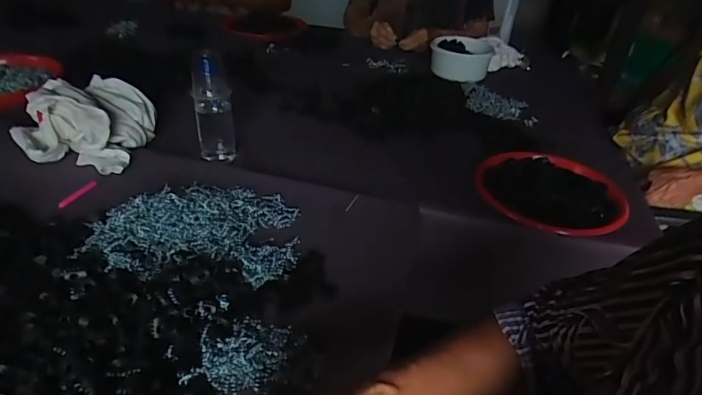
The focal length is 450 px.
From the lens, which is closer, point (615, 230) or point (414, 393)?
point (414, 393)

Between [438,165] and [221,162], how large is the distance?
42.3cm

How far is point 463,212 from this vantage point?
0.700 metres

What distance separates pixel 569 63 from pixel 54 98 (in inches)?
94.69

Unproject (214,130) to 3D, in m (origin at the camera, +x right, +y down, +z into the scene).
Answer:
(-0.234, -0.116, 0.784)

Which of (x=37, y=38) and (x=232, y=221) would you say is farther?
(x=37, y=38)

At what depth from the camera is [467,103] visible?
1042 mm

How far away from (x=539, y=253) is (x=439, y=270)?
5.95 inches

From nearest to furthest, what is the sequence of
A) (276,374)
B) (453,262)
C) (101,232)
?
1. (276,374)
2. (101,232)
3. (453,262)

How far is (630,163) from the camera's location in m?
0.871

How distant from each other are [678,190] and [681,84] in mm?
221

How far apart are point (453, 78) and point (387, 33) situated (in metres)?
0.296

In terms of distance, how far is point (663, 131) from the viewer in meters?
0.838

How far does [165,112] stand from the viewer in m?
1.038

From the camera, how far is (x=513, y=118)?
1014 mm

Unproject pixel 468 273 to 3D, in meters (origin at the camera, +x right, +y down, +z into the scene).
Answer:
(0.172, 0.111, 0.664)

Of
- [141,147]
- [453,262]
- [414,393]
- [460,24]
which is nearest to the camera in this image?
[414,393]

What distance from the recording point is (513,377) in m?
0.388

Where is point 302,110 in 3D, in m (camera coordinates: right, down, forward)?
(-0.110, -0.198, 1.039)

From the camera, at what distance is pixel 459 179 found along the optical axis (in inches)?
36.09

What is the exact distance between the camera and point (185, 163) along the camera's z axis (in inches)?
30.24

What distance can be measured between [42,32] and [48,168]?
642 millimetres
